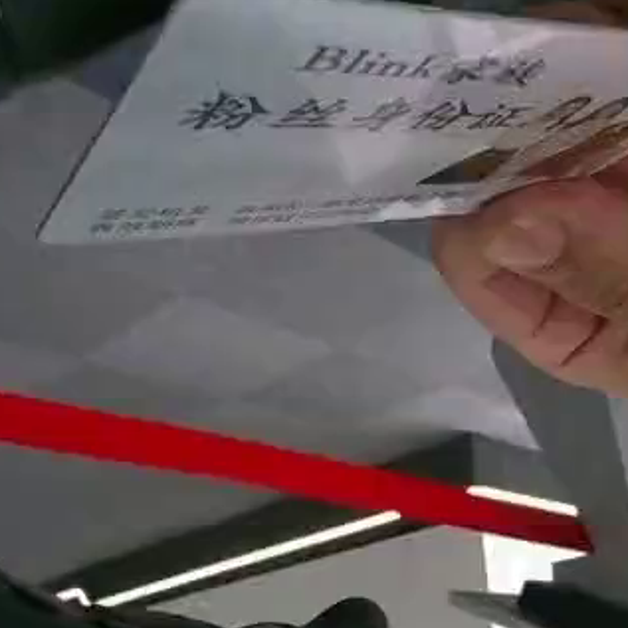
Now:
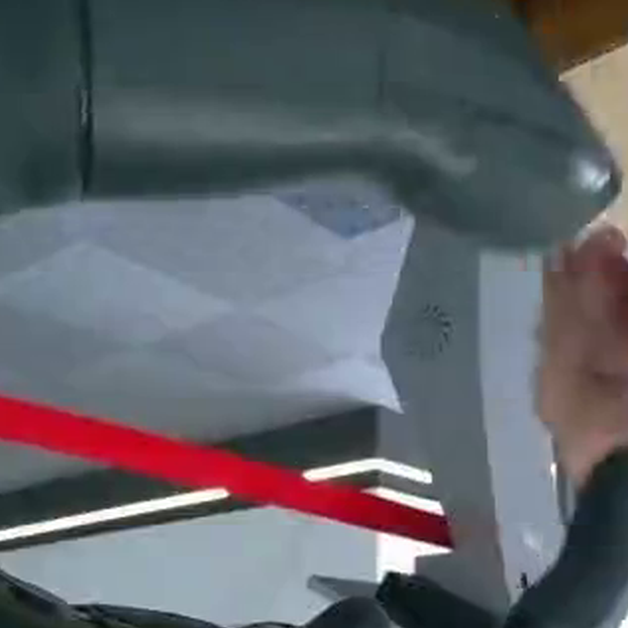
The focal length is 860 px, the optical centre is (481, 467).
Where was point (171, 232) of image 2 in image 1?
[261, 269]
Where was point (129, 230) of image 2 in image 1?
[221, 271]
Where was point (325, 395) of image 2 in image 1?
[422, 425]
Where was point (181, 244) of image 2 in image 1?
[271, 281]
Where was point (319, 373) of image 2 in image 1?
[408, 401]
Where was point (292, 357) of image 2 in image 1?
[380, 387]
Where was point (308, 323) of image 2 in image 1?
[396, 350]
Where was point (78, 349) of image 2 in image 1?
[174, 396]
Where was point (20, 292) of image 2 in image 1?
[119, 343]
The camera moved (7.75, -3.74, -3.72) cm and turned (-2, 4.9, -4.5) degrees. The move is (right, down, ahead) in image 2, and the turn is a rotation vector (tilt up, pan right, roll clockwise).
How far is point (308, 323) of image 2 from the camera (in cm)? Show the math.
Match in image 1: (396, 350)
Lens distortion: small
Corrected for the turn = (396, 350) rotated by (2, -4.9, 4.5) degrees = (331, 308)
Disparity in x = 331 - 308 = 23 px
Pixels from centre = 331 - 481 = -150 px
Depth = (focal length * move right - pixels from centre * move ahead) / disparity = (860 * 7.75 - (-150) * (-3.72)) / 23 = (6665 - 558) / 23 = 6107 / 23 = 265.5 cm
